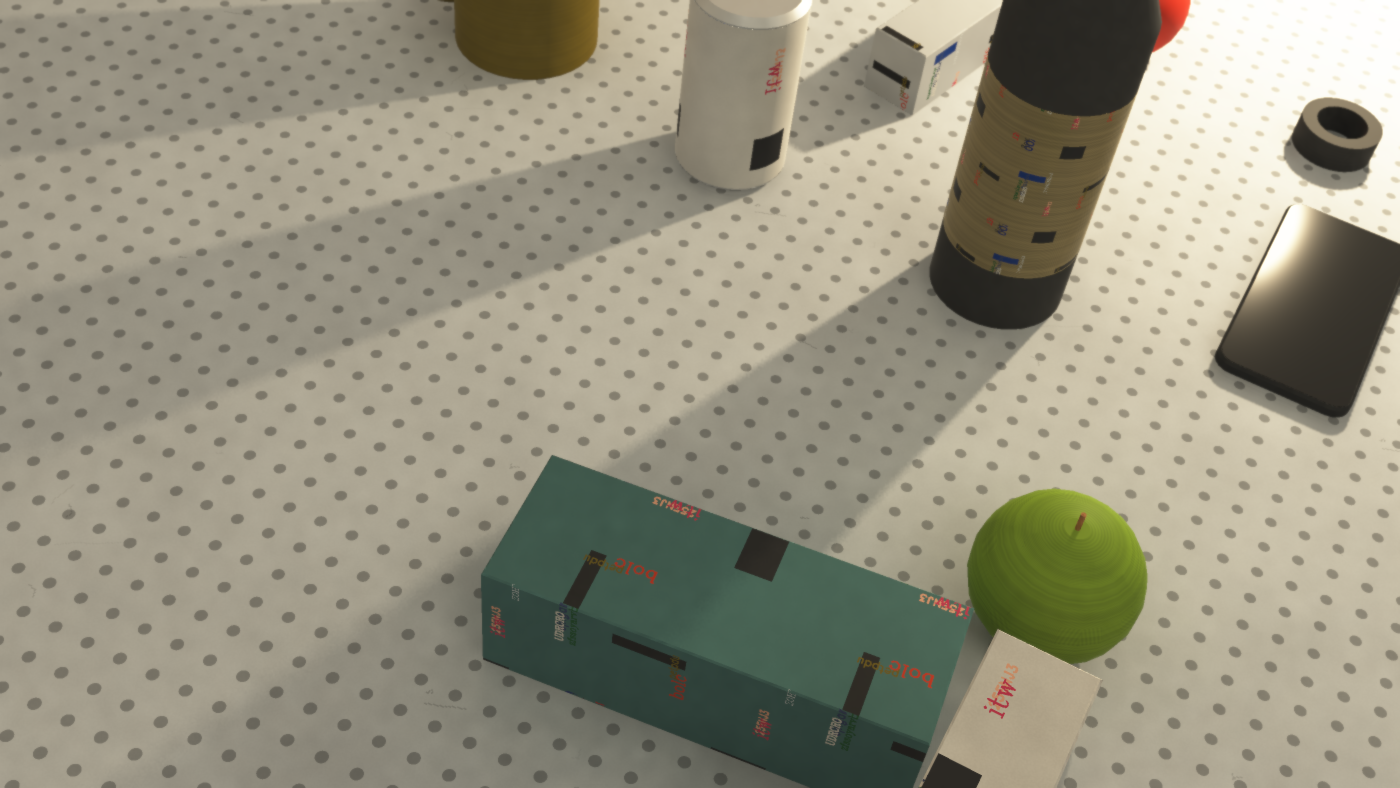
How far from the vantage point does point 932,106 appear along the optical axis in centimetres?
101.3

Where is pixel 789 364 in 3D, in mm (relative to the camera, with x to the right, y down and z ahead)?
(48, -16, 857)

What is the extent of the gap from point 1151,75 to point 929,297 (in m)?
0.276

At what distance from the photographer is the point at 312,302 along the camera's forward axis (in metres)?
0.855

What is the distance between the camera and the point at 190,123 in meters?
0.940

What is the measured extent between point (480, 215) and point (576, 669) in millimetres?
315

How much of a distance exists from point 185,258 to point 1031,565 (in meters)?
0.477

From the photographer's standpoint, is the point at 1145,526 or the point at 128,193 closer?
the point at 1145,526

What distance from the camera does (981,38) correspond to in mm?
1019

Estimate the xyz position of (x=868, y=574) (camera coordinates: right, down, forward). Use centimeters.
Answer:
(7.2, 7.7, 68.8)

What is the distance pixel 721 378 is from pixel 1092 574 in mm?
234

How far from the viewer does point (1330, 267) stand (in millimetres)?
934

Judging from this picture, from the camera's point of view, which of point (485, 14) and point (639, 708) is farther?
point (485, 14)

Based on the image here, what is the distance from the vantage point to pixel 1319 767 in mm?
724

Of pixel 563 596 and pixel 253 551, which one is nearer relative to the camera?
pixel 563 596

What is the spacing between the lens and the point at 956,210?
0.858m

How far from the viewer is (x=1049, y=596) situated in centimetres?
69.7
